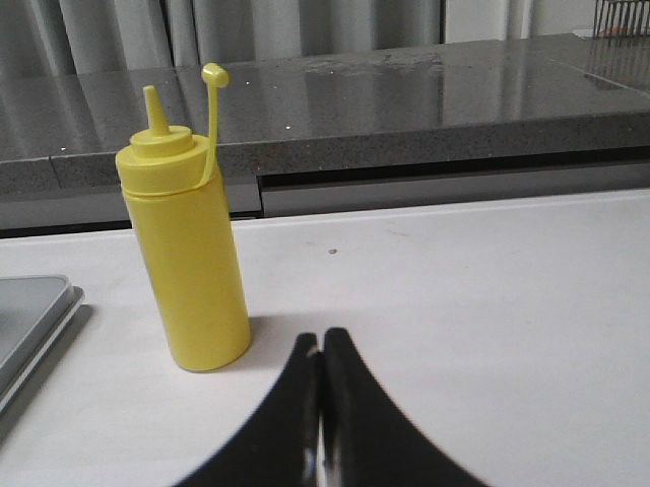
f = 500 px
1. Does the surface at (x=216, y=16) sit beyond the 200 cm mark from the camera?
No.
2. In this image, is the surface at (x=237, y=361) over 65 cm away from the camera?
No.
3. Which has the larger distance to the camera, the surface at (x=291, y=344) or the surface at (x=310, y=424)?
The surface at (x=291, y=344).
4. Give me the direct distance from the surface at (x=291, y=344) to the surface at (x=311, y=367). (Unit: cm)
Approx. 30.9 cm.
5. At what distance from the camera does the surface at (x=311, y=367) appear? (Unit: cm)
Approx. 9.3 cm.
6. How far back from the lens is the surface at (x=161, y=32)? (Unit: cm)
Approx. 107.9 cm.
